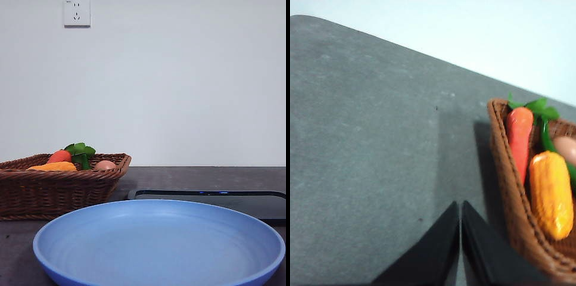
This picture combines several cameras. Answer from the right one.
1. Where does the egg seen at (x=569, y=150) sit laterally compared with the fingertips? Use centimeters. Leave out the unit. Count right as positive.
16.7
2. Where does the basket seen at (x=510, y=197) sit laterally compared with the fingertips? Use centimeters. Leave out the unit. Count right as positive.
4.5
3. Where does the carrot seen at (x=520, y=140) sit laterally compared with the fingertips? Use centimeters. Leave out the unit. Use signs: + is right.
8.1
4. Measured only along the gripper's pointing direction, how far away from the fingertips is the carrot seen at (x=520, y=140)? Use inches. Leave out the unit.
9.6
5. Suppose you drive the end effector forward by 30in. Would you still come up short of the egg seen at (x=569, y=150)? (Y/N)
N.
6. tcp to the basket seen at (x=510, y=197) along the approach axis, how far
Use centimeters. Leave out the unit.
11.3
